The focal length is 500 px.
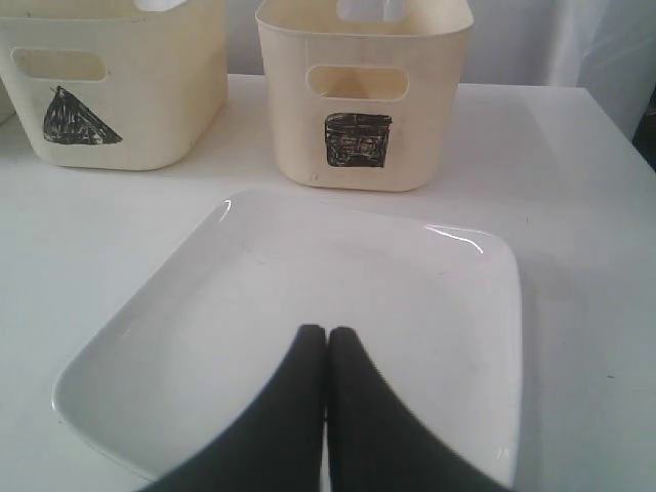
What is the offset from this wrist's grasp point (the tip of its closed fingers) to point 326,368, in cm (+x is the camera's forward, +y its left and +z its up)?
(-2.6, 0.0, 0.6)

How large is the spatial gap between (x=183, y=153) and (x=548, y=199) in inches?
14.35

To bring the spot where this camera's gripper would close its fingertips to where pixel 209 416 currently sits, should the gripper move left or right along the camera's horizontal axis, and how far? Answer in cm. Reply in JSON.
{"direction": "left", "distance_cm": 6.6}

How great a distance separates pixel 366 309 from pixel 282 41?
20.2 centimetres

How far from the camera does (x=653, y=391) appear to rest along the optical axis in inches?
11.75

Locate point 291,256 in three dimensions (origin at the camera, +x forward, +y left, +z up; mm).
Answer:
(401, 28, -24)

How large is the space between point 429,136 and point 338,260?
13.4cm

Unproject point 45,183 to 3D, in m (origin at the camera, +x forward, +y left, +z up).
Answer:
(0.502, 0.277, 0.043)

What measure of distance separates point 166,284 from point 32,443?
0.123 meters

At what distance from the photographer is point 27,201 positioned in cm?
47.8

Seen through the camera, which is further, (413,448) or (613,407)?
(613,407)

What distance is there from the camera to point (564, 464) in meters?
0.263

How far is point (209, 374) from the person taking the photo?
1.020 feet

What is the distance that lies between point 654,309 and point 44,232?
1.568ft

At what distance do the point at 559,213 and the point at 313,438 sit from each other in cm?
42.7

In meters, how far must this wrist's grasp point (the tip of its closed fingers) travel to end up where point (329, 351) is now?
0.019

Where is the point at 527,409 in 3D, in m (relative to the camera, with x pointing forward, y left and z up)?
(0.290, -0.114, -0.104)

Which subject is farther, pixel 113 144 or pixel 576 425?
pixel 113 144

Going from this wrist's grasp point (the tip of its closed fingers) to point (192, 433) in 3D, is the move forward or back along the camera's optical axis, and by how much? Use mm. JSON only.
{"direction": "forward", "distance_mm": 160}

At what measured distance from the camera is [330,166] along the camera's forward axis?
45.8cm

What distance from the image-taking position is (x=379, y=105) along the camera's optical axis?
40.6 cm

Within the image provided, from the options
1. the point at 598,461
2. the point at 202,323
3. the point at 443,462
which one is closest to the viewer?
the point at 443,462

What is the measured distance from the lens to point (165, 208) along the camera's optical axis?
1.521ft

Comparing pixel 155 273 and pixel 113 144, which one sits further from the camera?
pixel 113 144

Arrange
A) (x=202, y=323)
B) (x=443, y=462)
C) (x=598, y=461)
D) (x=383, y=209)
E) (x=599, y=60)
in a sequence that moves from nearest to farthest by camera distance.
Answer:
(x=443, y=462), (x=598, y=461), (x=202, y=323), (x=383, y=209), (x=599, y=60)

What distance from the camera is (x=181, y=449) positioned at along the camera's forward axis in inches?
10.73

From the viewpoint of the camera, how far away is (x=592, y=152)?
0.536 m
